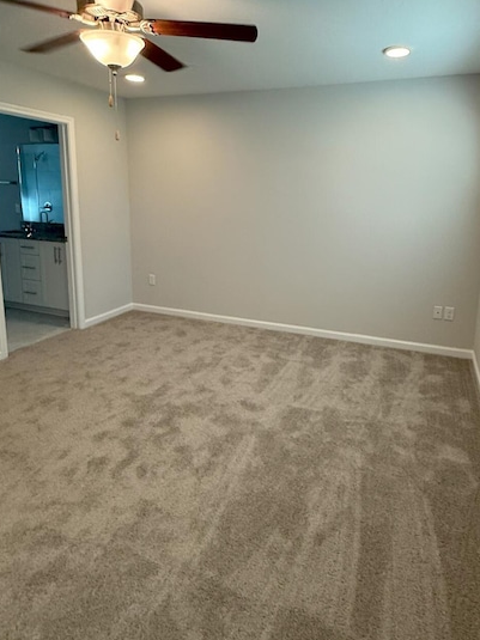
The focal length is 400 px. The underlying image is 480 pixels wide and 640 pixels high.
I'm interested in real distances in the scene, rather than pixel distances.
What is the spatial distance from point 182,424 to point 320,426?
869 mm

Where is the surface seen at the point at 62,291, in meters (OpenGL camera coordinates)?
(-1.88, 0.36, -4.57)

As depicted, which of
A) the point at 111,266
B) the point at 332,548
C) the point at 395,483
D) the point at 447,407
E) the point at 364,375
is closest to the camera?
the point at 332,548

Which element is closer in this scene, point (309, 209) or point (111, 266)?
point (309, 209)

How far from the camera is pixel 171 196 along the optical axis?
4.43 meters

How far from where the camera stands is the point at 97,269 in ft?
14.8

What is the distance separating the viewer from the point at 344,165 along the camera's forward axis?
351cm

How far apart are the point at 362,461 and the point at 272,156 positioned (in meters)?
2.83

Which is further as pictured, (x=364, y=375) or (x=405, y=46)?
(x=364, y=375)

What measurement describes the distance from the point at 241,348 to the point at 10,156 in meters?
3.96

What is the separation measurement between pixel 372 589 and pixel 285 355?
2.16 meters

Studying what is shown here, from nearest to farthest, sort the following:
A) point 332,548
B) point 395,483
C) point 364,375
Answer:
point 332,548
point 395,483
point 364,375

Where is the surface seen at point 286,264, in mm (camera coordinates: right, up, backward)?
(492, 590, -4066)

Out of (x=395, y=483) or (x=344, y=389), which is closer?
(x=395, y=483)

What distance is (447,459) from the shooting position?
2311mm

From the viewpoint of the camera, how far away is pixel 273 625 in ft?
5.11

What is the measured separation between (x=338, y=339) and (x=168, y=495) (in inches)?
94.1

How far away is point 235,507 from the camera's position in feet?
6.77

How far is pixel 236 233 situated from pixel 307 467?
259 centimetres

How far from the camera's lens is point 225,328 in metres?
4.43

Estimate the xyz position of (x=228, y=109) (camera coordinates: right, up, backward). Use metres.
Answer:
(-0.12, 2.15, -3.85)

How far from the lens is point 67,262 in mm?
4306

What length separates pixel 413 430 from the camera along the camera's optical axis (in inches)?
102
